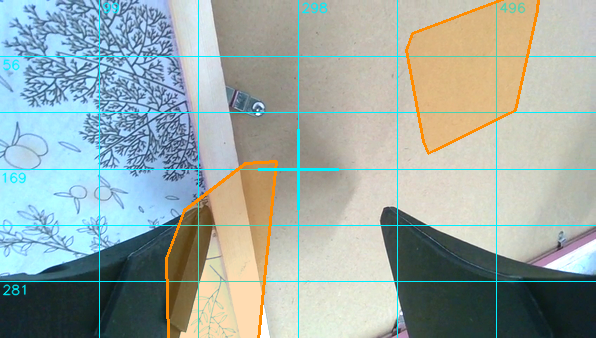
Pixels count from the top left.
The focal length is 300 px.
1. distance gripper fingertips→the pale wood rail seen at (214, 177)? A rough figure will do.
4 centimeters
